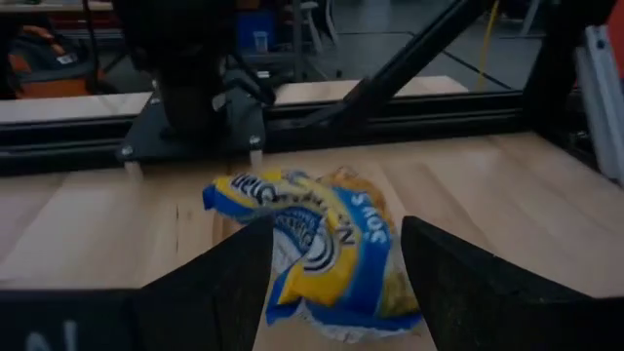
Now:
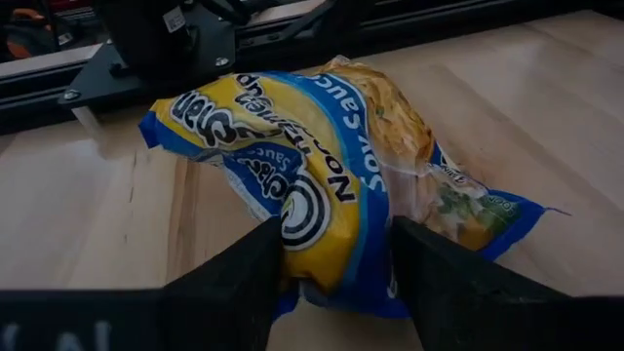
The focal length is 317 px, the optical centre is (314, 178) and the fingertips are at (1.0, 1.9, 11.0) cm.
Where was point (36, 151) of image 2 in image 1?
[87, 194]
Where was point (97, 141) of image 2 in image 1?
[140, 190]
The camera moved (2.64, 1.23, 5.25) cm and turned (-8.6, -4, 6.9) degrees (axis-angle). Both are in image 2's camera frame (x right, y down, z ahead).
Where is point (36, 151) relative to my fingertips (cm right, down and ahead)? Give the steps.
Same point in image 1: (87, 194)
Lens distortion: small
With the camera's turn undone = (87, 194) rotated by (8.6, 4, -6.9) degrees = (120, 171)
Shift in x = 120 - 36 = 84 px
Pixels from centre = 120 - 314 = -194 px
Depth = (focal length * move right - pixels from centre * move ahead) / shift = (317 * 2.64 - (-194) * 5.25) / 84 = (836.88 - (-1018.5)) / 84 = 1855.38 / 84 = 22.1 cm
Right of the camera ~ -19.7 cm
Down from the camera ~ -1.9 cm
From the fingertips = (right, down, depth) - fingertips = (-19.7, -1.9, 22.1) - (1.0, 1.9, 11.0) = (-20.7, -3.8, 11.1) cm
Between the fingers? no
